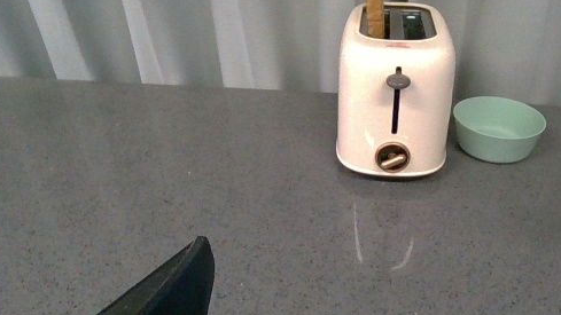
### What's the lateral misalignment of the cream toaster relative to the jaws? A rough figure will do.
Lining my fingers up with the cream toaster takes a sideways move of 36 millimeters right.

### how far is the cream toaster in front of gripper along the direction its pointing
A rough figure will do.
The forward distance from the fingertips along the gripper's pointing direction to the cream toaster is 358 millimeters.

